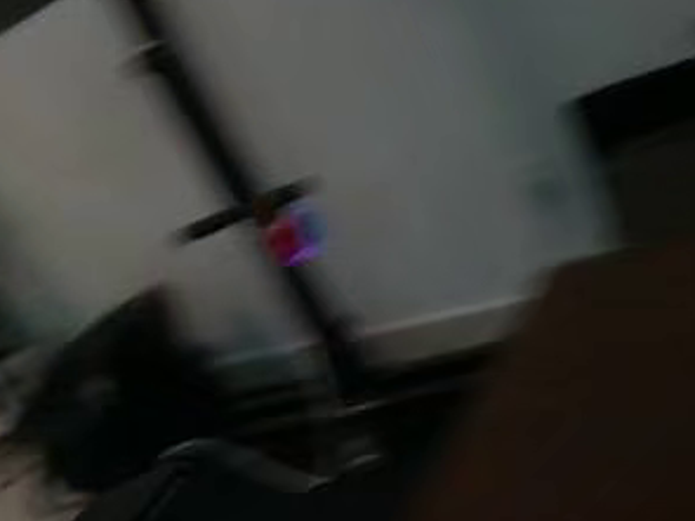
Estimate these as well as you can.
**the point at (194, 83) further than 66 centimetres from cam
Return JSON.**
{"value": true}

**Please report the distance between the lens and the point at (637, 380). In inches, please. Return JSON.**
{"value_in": 17.0}

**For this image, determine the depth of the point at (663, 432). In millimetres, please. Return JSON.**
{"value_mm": 388}

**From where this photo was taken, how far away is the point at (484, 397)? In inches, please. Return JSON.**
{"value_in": 19.0}

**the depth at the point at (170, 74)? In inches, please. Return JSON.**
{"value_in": 53.0}

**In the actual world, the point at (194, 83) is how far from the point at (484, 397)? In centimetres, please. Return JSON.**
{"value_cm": 97.4}

